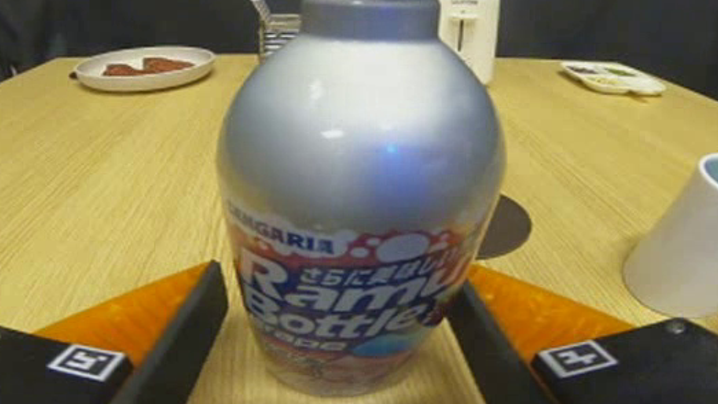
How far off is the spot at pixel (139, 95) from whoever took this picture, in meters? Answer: 0.438 m
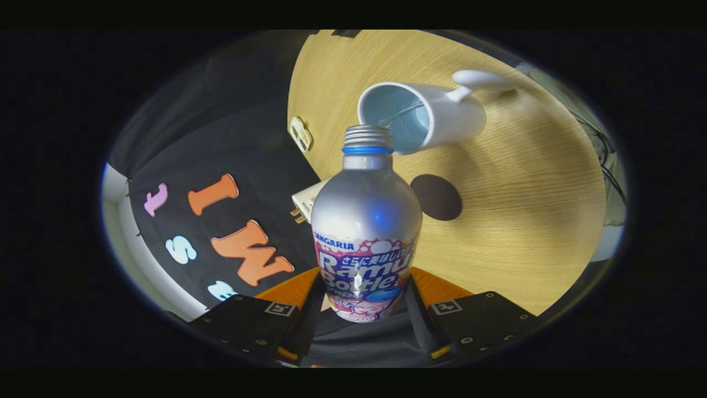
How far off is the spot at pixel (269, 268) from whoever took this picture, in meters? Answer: 0.603 m
